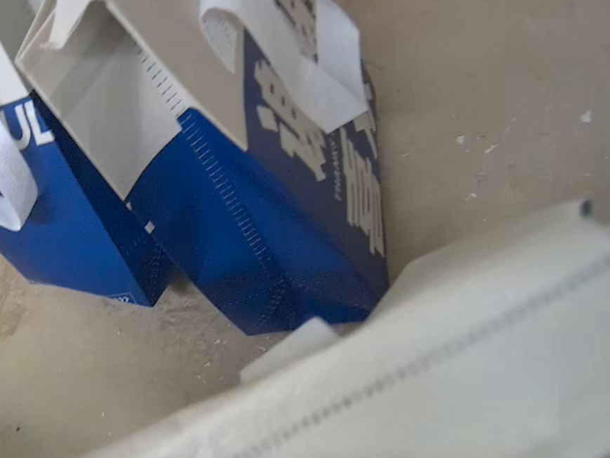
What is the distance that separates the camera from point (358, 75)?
0.32 metres

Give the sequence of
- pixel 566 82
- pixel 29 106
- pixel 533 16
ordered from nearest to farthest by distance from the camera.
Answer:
pixel 29 106, pixel 566 82, pixel 533 16

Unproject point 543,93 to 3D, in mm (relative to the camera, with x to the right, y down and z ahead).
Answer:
(158, -85, 416)

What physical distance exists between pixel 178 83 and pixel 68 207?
0.654 ft

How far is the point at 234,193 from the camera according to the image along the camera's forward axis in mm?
282

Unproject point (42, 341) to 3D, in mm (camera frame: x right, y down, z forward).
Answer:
(-286, 112, 458)

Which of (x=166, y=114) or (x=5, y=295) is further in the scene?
(x=5, y=295)

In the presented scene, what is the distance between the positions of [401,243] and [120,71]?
0.816 feet

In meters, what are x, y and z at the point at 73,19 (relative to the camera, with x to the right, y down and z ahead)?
(-0.075, -0.064, 0.150)

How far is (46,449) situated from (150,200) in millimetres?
304

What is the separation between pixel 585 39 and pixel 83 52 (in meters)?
0.37

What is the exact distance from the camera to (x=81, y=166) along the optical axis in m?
0.31

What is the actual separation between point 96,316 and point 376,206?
290mm

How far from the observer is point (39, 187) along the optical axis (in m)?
0.32

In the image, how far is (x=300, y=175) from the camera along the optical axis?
0.811 feet

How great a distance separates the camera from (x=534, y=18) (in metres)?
0.45

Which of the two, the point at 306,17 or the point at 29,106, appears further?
the point at 306,17

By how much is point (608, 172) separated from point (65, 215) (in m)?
0.36

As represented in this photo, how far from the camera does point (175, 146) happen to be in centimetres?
24.5

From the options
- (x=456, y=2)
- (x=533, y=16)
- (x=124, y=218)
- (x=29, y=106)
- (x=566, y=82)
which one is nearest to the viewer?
(x=29, y=106)

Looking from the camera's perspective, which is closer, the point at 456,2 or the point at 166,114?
the point at 166,114

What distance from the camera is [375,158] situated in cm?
38.1

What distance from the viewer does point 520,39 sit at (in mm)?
446
